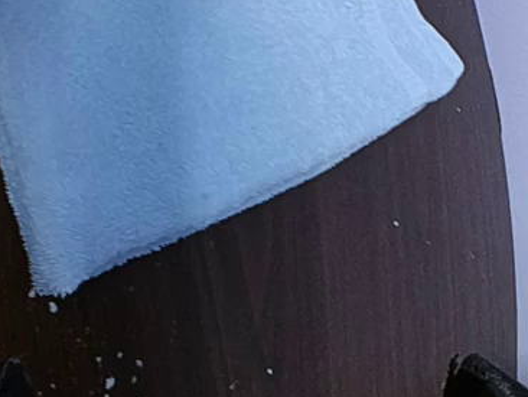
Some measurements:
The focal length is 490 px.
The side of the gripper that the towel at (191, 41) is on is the left.
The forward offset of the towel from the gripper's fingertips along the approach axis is 16.3 cm.
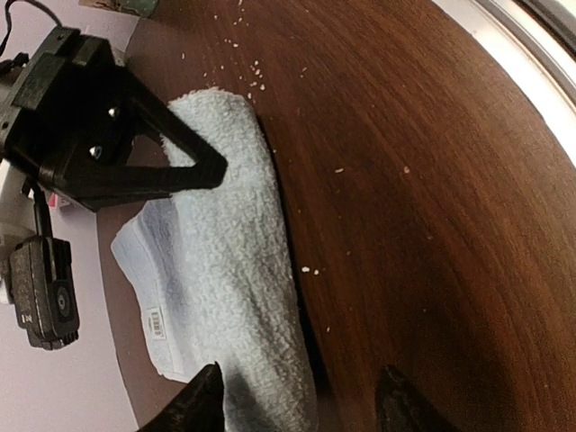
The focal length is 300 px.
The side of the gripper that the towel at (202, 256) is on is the left.
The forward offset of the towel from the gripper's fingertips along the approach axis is 5.6 cm.
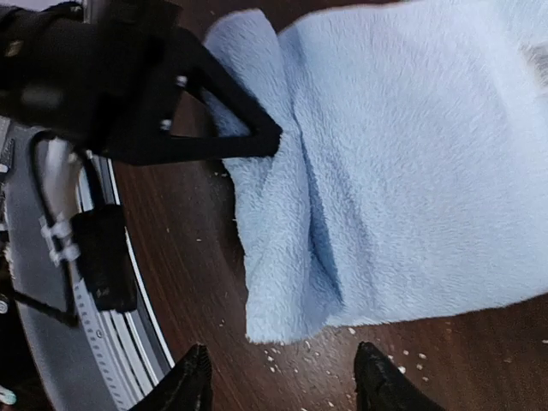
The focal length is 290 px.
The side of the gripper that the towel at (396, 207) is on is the right.
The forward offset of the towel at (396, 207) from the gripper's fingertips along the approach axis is 6.7 cm.
